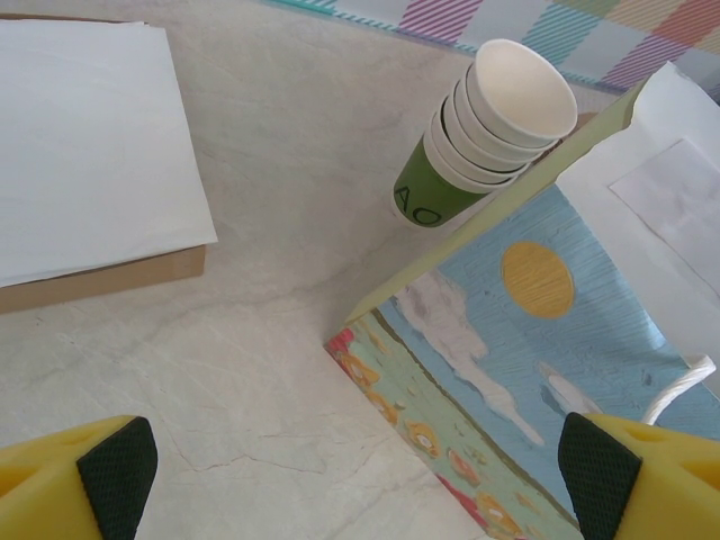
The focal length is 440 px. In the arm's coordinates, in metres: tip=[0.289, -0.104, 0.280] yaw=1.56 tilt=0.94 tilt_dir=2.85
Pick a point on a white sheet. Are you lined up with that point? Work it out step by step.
White sheet: pixel (101, 188)
Going straight down, the gripper lands at: (226, 465)
Offset right in the picture ≈ -0.107 m
Offset up in the picture ≈ 0.169 m
Picture right, in the arm's axes = (cos(yaw), sin(yaw)) = (cos(1.56), sin(1.56)) = (0.011, 1.000)
Picture up, in the arm's axes = (-sin(yaw), cos(yaw)) = (-1.000, 0.011)
Move = offset right × picture right + offset up × picture up = -0.107 × (0.011, 1.000) + 0.169 × (-1.000, 0.011) = (-0.170, -0.105) m
New position = tip + move = (0.289, -0.104) + (-0.170, -0.105) = (0.119, -0.209) m
Length of the move = √((-0.170)² + (-0.105)²) = 0.200 m
Lined up (within 0.02 m)? 0.200 ≥ 0.02, so no
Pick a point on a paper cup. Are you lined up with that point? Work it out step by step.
Paper cup: pixel (521, 96)
Going straight down, the gripper lands at: (226, 465)
Offset right in the picture ≈ 0.173 m
Offset up in the picture ≈ 0.254 m
Picture right, in the arm's axes = (cos(yaw), sin(yaw)) = (cos(1.56), sin(1.56)) = (0.011, 1.000)
Picture up, in the arm's axes = (-sin(yaw), cos(yaw)) = (-1.000, 0.011)
Move = offset right × picture right + offset up × picture up = 0.173 × (0.011, 1.000) + 0.254 × (-1.000, 0.011) = (-0.252, 0.176) m
New position = tip + move = (0.289, -0.104) + (-0.252, 0.176) = (0.037, 0.072) m
Length of the move = √((-0.252)² + 0.176²) = 0.307 m
Lined up (within 0.02 m)? 0.307 ≥ 0.02, so no
